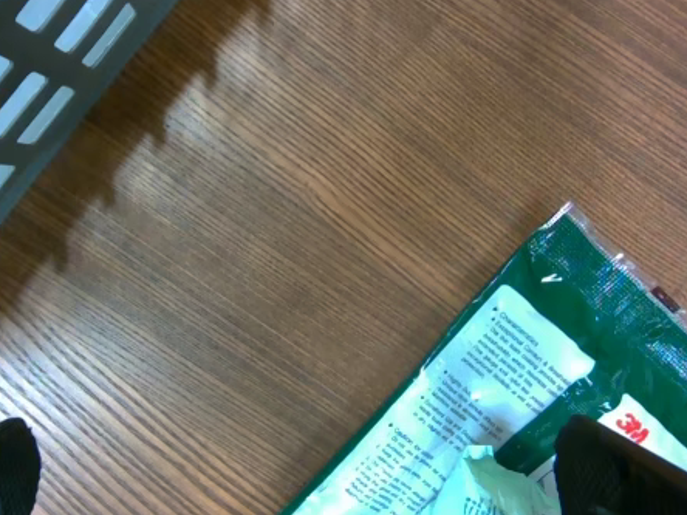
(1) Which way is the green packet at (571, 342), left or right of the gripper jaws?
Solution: right
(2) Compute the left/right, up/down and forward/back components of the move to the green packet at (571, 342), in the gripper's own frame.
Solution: 120 mm right, 55 mm down, 114 mm forward
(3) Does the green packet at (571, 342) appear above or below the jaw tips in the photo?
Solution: above
